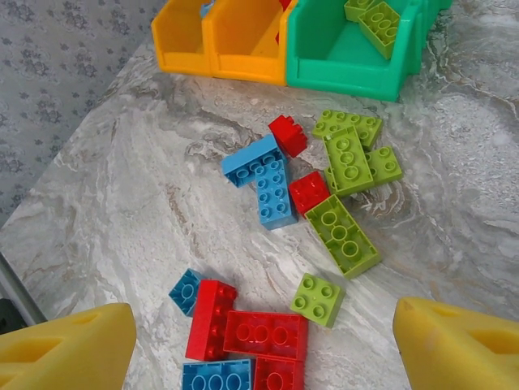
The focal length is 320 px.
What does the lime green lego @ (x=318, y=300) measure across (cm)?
3.4 centimeters

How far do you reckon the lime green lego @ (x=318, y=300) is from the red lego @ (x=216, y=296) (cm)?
8.7 centimeters

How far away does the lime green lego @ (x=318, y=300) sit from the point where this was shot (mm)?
244 millimeters

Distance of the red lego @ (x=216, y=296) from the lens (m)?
0.271 meters

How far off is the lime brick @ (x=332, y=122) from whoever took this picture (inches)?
12.8 inches

